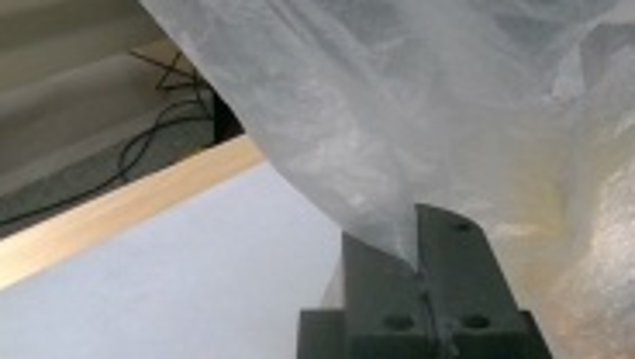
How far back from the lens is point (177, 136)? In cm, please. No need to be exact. 211
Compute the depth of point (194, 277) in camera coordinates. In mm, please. 449
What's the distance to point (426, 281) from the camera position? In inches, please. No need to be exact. 4
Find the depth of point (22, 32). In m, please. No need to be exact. 1.66
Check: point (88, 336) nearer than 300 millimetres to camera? No.
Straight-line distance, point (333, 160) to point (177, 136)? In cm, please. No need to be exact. 202
